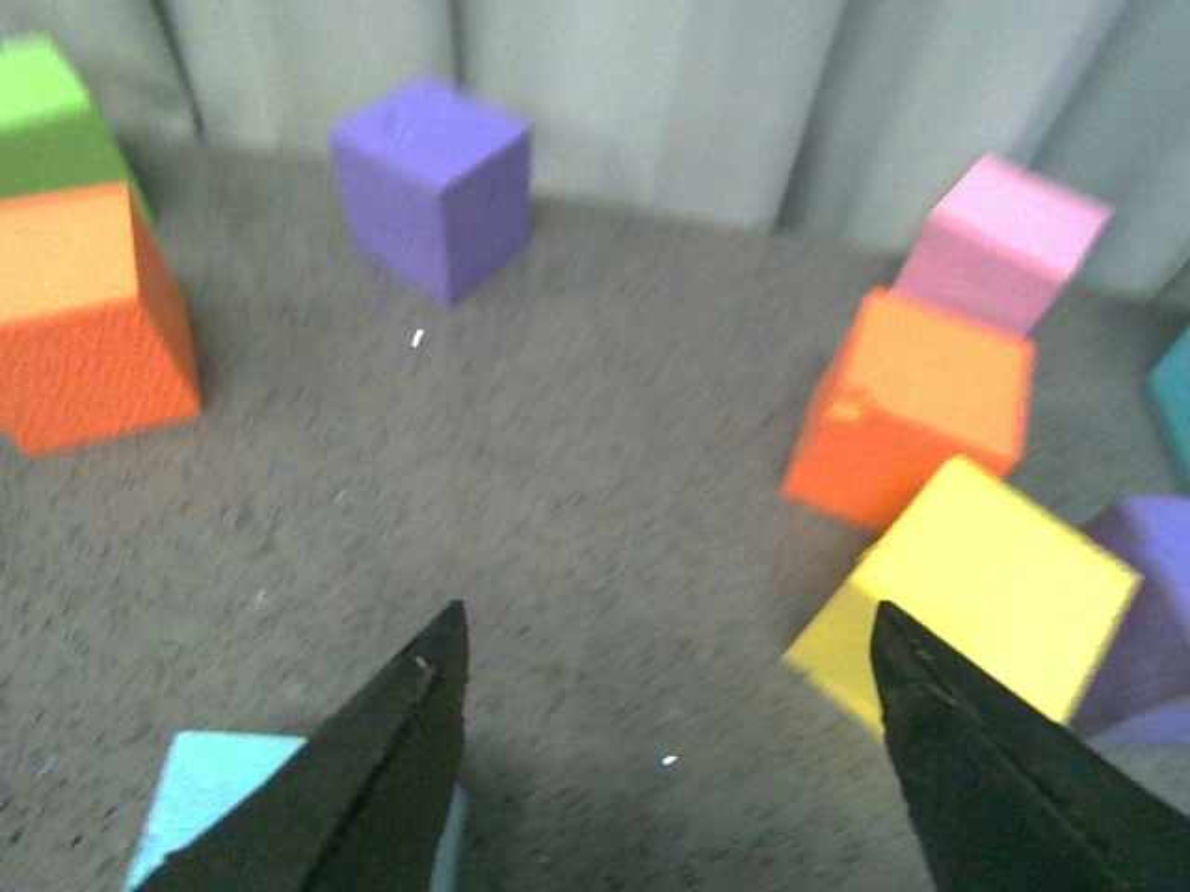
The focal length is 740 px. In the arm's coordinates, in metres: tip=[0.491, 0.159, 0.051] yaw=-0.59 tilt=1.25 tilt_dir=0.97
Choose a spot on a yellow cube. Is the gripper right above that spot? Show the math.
Yellow cube: pixel (1006, 580)
Spot straight below the gripper: (599, 874)
Error right in the picture ≈ 0.111 m
Error up in the picture ≈ 0.061 m
Picture right, in the arm's axes = (cos(yaw), sin(yaw)) = (cos(-0.59), sin(-0.59)) = (0.831, -0.556)
Picture up, in the arm's axes = (-sin(yaw), cos(yaw)) = (0.556, 0.831)
Move = error right · picture right + error up · picture up = 0.111 · (0.831, -0.556) + 0.061 · (0.556, 0.831) = (0.126, -0.011) m
Target = tip + move = (0.491, 0.159) + (0.126, -0.011) = (0.617, 0.148) m
Distance to move = √(0.126² + (-0.011)²) = 0.126 m
Lined up (within 0.02 m)? 0.126 ≥ 0.02, so no
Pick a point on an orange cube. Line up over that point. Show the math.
Orange cube: pixel (97, 352)
Spot straight below the gripper: (599, 874)
Error right in the picture ≈ -0.179 m
Error up in the picture ≈ 0.146 m
Picture right, in the arm's axes = (cos(yaw), sin(yaw)) = (cos(-0.59), sin(-0.59)) = (0.831, -0.556)
Picture up, in the arm's axes = (-sin(yaw), cos(yaw)) = (0.556, 0.831)
Move = error right · picture right + error up · picture up = -0.179 · (0.831, -0.556) + 0.146 · (0.556, 0.831) = (-0.068, 0.221) m
Target = tip + move = (0.491, 0.159) + (-0.068, 0.221) = (0.423, 0.380) m
Distance to move = √((-0.068)² + 0.221²) = 0.231 m
Already lined up (within 0.02 m)? 0.231 ≥ 0.02, so no
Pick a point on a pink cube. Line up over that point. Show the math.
Pink cube: pixel (1010, 233)
Spot straight below the gripper: (599, 874)
Error right in the picture ≈ 0.172 m
Error up in the picture ≈ 0.233 m
Picture right, in the arm's axes = (cos(yaw), sin(yaw)) = (cos(-0.59), sin(-0.59)) = (0.831, -0.556)
Picture up, in the arm's axes = (-sin(yaw), cos(yaw)) = (0.556, 0.831)
Move = error right · picture right + error up · picture up = 0.172 · (0.831, -0.556) + 0.233 · (0.556, 0.831) = (0.272, 0.098) m
Target = tip + move = (0.491, 0.159) + (0.272, 0.098) = (0.763, 0.257) m
Distance to move = √(0.272² + 0.098²) = 0.289 m
Already lined up (within 0.02 m)? 0.289 ≥ 0.02, so no
